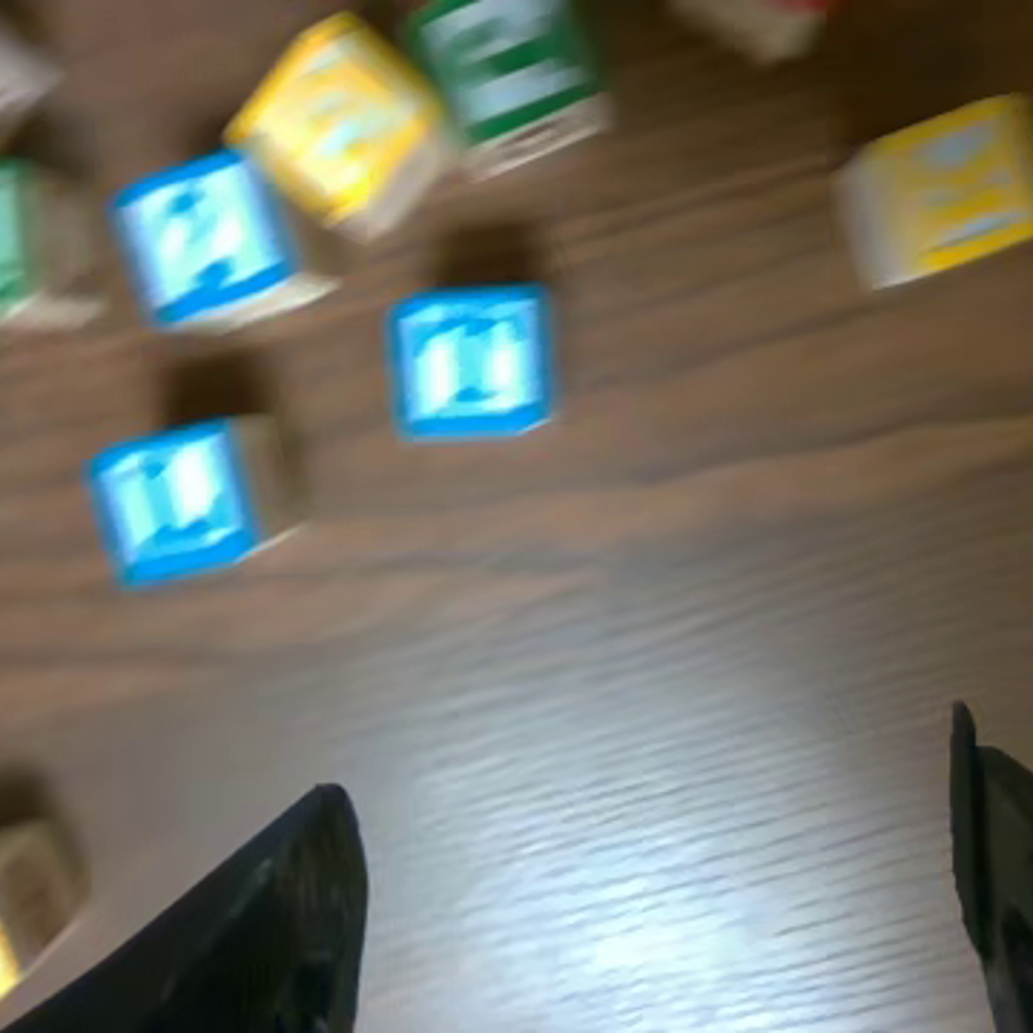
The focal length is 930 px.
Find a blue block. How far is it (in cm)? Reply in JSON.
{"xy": [173, 500], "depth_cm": 20.6}
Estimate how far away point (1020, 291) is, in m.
0.232
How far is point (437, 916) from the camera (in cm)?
25.3
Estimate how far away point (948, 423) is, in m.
0.236
